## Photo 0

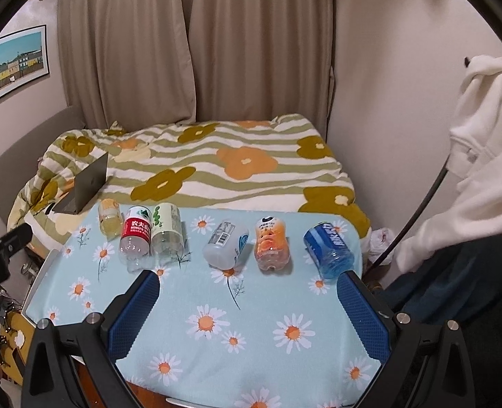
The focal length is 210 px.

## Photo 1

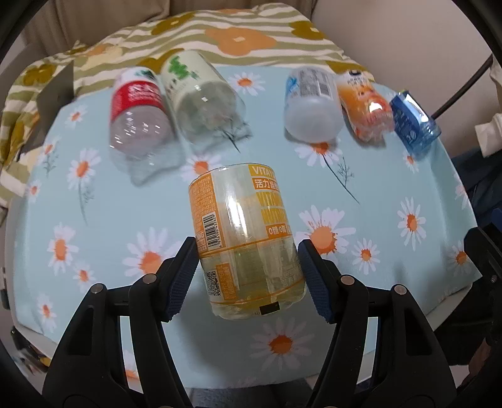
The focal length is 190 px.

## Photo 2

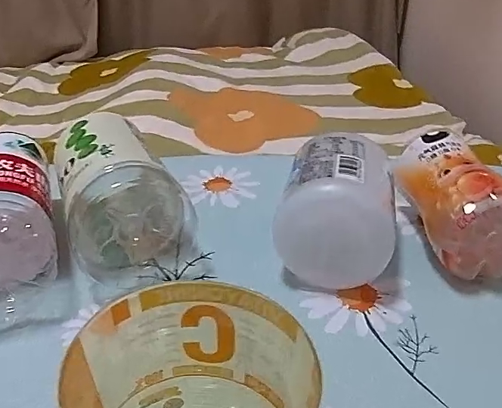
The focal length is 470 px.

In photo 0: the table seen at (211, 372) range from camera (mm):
223
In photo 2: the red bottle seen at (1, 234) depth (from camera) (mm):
196
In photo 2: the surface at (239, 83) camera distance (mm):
1066
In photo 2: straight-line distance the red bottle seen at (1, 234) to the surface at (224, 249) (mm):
123
